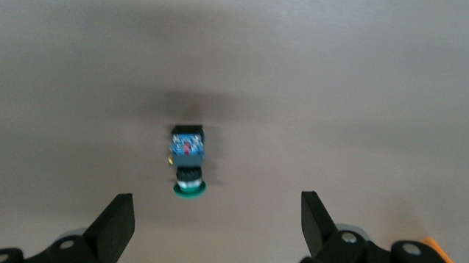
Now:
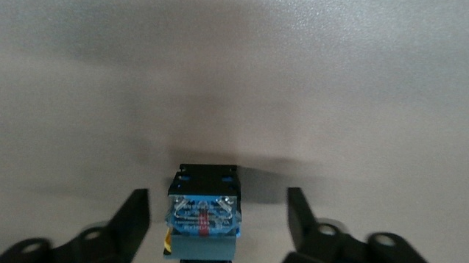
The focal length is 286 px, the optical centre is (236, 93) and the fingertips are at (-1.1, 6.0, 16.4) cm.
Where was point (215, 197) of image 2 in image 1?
[193, 136]
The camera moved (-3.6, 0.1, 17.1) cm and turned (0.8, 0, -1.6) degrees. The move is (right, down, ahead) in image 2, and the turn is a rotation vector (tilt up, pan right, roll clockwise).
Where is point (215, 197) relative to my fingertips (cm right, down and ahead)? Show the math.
In image 1: (193, 136)
Lens distortion: small
Corrected for the turn = (193, 136) rotated by (-0.8, 0, 1.6) degrees = (192, 139)
Disparity in y = 139 - 197 = -58 px
Pixels from centre = 139 - 93 = 46 px
Depth = (focal length · move down - pixels from centre · move ahead) / disparity = (286 · 0.1 - 46 · 17.1) / (-58) = (28.6 - 786.6) / (-58) = -758 / (-58) = 13.1 cm
Right of the camera = (x - centre x) · depth / focal length = (215 - 236) · 13.1 / 286 = -1.0 cm
Down from the camera = (y - centre y) · depth / focal length = (197 - 93) · 13.1 / 286 = 4.8 cm
Offset = (right, down, depth) - fingertips = (-1.0, 4.8, 13.1) - (-1.1, 6.0, 16.4) = (0.1, -1.2, -3.3) cm
Between the fingers? maybe
